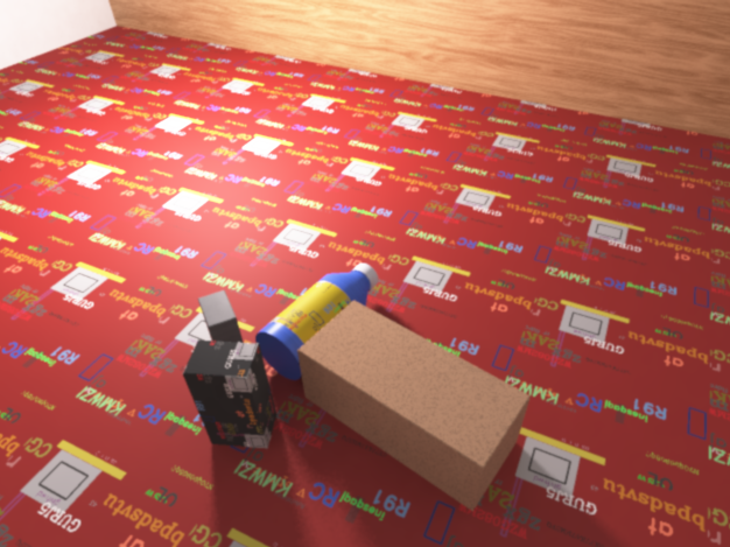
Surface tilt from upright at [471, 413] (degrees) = 90
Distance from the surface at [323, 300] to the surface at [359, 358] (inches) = 3.7
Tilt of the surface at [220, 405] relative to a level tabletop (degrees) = 90
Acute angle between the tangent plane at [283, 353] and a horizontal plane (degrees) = 89
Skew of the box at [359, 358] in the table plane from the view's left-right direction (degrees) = 39
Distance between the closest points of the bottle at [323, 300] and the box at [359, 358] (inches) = 0.3
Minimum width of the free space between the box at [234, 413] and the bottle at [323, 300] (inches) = 1.4
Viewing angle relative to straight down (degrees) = 48
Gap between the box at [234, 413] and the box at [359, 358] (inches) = 1.2
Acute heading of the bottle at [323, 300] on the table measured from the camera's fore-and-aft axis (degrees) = 38
